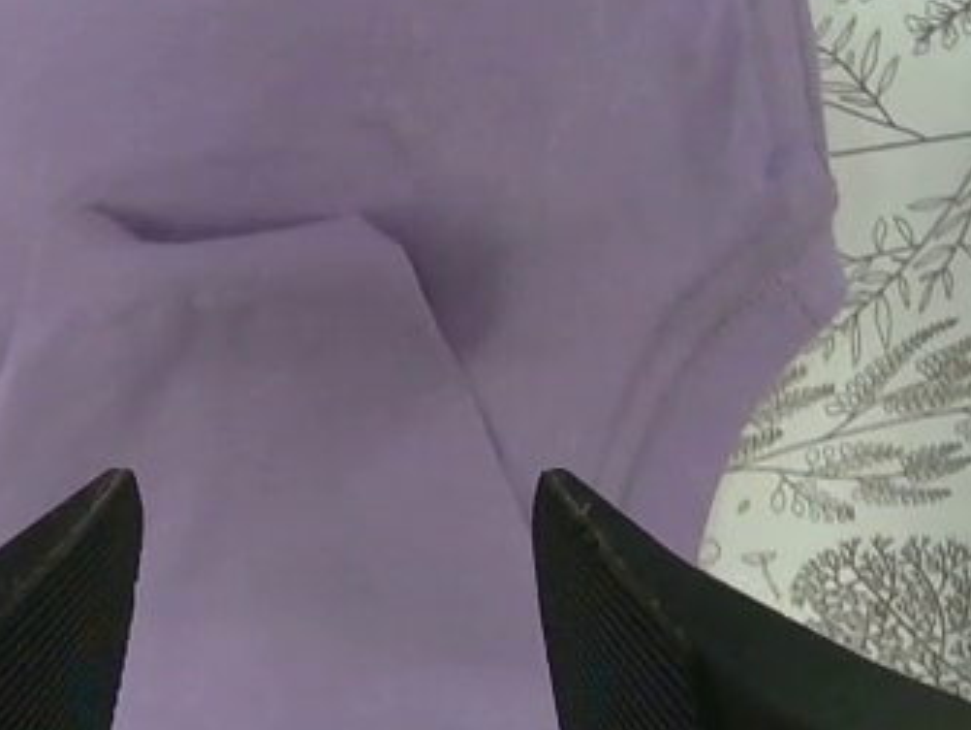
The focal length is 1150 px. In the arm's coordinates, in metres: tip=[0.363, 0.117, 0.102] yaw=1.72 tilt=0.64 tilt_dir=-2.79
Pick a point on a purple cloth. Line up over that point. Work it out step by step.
Purple cloth: pixel (236, 68)
Where the gripper would land: (403, 342)
Gap right in the image ≈ -0.032 m
Gap up in the image ≈ 0.053 m
Image right, in the arm's axes = (cos(yaw), sin(yaw)) = (cos(1.72), sin(1.72)) = (-0.149, 0.989)
Image up, in the arm's axes = (-sin(yaw), cos(yaw)) = (-0.989, -0.149)
Move = gap right · image right + gap up · image up = -0.032 · (-0.149, 0.989) + 0.053 · (-0.989, -0.149) = (-0.048, -0.040) m
Goal = tip + move = (0.363, 0.117) + (-0.048, -0.040) = (0.315, 0.077) m
Length of the move = √((-0.048)² + (-0.040)²) = 0.062 m
Already lined up (within 0.02 m)? 0.062 ≥ 0.02, so no
